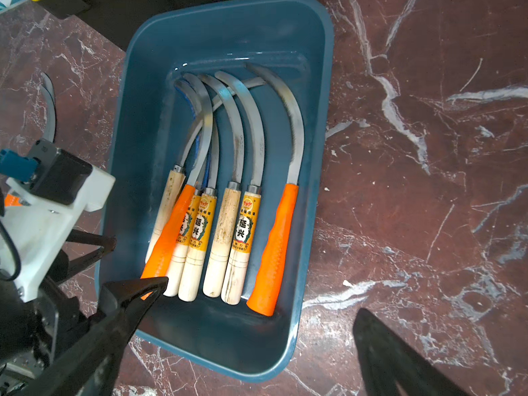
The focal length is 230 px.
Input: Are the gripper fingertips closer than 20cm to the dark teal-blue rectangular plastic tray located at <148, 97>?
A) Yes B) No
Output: B
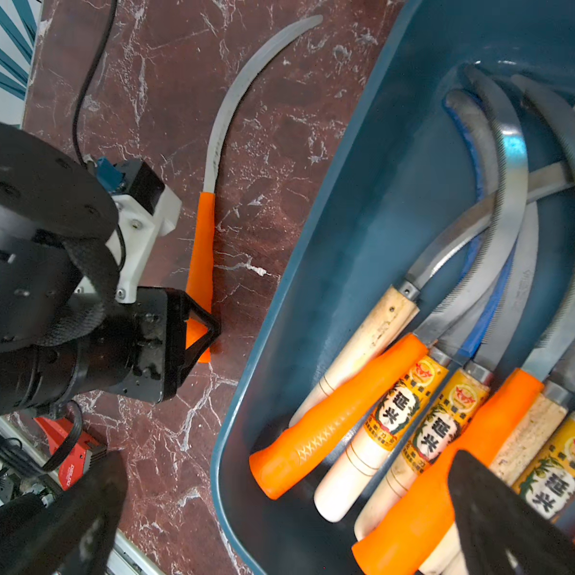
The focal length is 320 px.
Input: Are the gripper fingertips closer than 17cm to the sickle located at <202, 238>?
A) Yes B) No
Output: B
